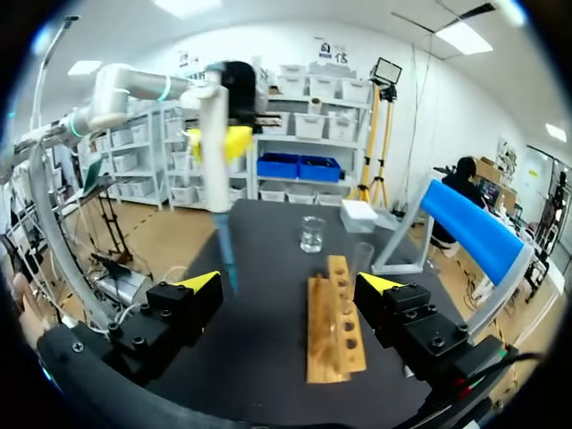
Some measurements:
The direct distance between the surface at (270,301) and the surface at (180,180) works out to 2.62 m.
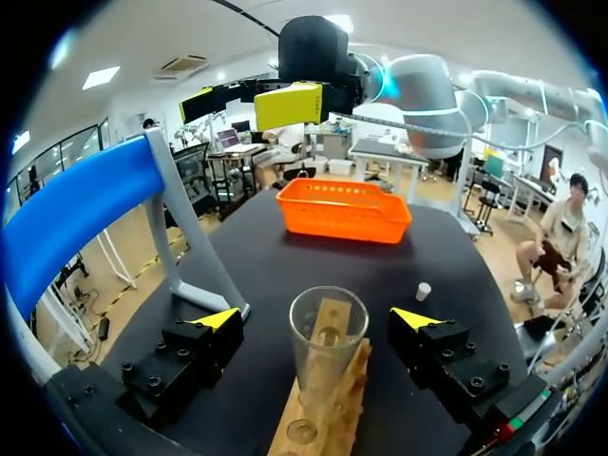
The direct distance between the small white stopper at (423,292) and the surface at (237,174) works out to 2.85 m.
